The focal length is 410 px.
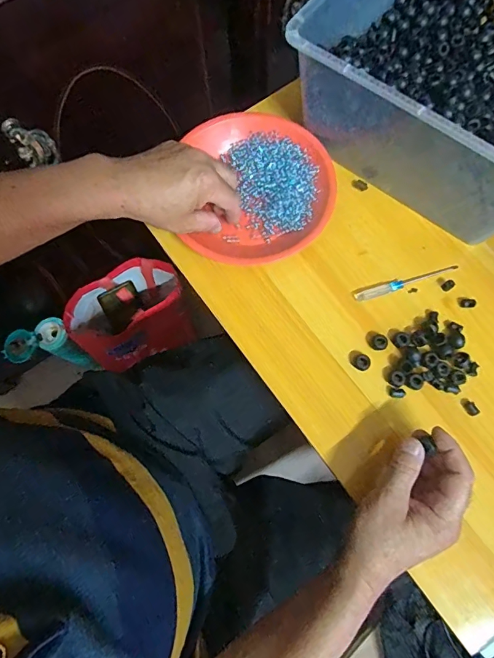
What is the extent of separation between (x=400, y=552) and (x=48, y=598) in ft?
0.852

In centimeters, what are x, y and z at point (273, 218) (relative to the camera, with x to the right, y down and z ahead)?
(3.1, -13.0, 48.8)

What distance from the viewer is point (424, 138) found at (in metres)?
0.394

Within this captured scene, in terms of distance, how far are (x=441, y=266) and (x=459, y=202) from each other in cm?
7.4

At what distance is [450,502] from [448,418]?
119 millimetres

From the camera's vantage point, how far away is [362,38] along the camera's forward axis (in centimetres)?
50.3

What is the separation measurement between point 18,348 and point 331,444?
629 millimetres

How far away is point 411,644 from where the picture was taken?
2.006 ft

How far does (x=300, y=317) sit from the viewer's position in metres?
0.476

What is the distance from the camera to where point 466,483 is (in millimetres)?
346

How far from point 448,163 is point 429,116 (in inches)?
2.45

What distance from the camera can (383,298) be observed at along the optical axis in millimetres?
467

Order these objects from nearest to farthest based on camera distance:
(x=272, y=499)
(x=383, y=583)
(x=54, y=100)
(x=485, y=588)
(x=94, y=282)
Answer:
(x=383, y=583) < (x=485, y=588) < (x=54, y=100) < (x=272, y=499) < (x=94, y=282)

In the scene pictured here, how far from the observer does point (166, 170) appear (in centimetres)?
38.9

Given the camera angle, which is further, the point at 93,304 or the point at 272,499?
the point at 93,304

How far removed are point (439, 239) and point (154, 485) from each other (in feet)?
1.361

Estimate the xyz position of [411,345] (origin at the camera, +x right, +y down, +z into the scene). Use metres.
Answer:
(0.177, 0.017, 0.446)

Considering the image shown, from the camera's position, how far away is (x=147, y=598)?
31.5 centimetres

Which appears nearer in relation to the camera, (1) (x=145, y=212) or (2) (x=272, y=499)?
(1) (x=145, y=212)

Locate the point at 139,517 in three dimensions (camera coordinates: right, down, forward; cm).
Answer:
(-9.0, 15.8, 34.8)

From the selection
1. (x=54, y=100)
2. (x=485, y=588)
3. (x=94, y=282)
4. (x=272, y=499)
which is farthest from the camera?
(x=94, y=282)

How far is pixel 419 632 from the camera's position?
0.613m

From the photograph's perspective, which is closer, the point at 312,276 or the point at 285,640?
the point at 285,640
